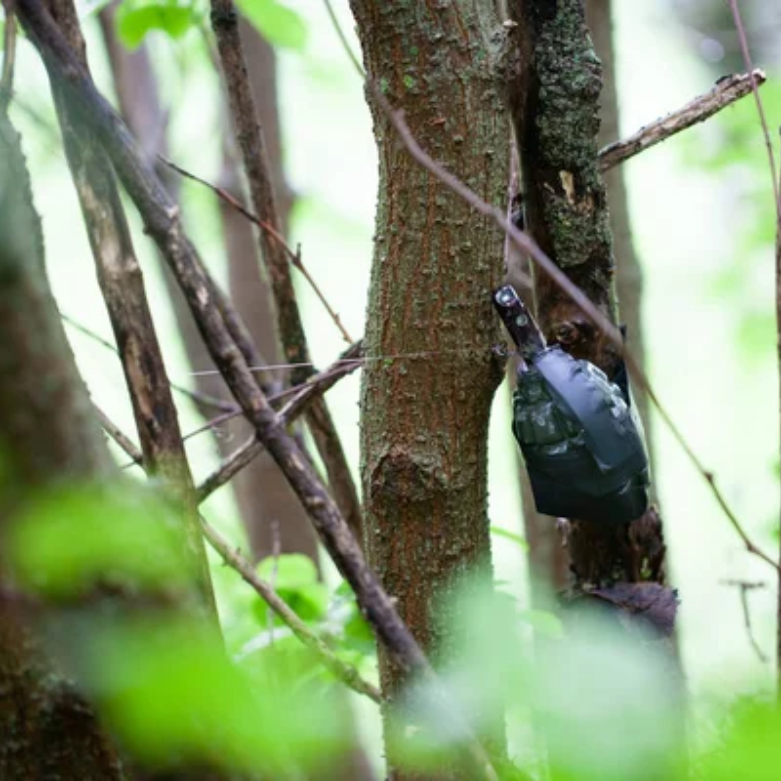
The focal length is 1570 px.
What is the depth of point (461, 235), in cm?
94.6
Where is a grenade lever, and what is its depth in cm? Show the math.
Position in the image: (518, 323)
Endpoints: (500, 287), (535, 356)
Apparent span = √((535 - 500)² + (356 - 287)²) = 77 px
Physical span ≈ 4.6 cm
Distance = focal length × physical span / apparent span = 1570 × 4.6 / 77 = 93.8 cm
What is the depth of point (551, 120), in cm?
99.8
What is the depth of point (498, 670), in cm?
76.0
